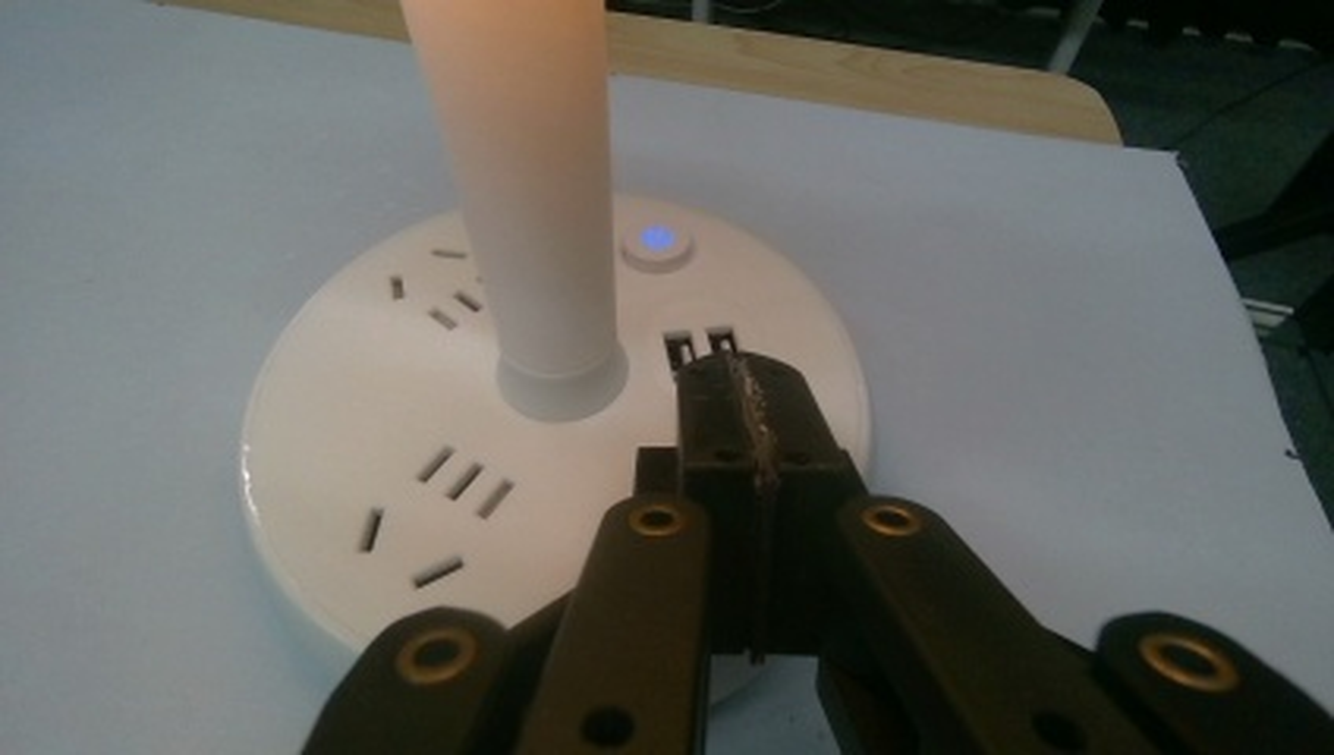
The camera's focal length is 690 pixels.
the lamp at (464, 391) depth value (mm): 126
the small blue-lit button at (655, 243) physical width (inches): 0.6
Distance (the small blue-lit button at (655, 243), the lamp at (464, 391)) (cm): 5.4
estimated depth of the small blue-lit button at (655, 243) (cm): 15.2
